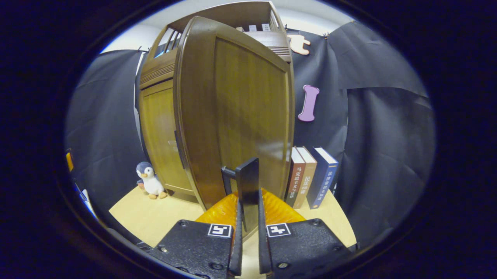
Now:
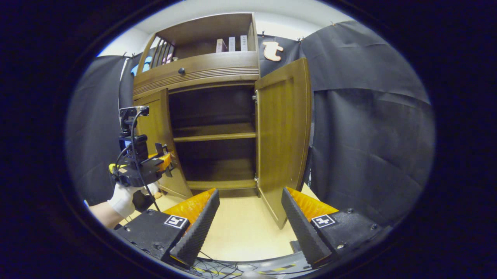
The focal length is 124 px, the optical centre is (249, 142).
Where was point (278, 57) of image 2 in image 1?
[306, 51]
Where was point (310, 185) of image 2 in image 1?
[335, 196]
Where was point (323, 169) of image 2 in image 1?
[352, 179]
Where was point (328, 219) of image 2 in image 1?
on the gripper
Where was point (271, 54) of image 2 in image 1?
[299, 47]
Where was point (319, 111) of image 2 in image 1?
[353, 113]
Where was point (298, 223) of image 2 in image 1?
on the gripper
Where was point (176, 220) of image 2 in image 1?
on the gripper
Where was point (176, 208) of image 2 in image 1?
on the gripper
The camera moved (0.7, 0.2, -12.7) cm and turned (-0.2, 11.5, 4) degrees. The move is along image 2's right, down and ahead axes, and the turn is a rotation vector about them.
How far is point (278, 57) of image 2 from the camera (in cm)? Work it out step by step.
Same point in image 1: (306, 51)
Lens distortion: too large to triangulate
Depth ≈ 84.0 cm
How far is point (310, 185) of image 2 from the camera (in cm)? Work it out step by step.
Same point in image 1: (335, 196)
Lens distortion: too large to triangulate
Depth ≈ 115.4 cm
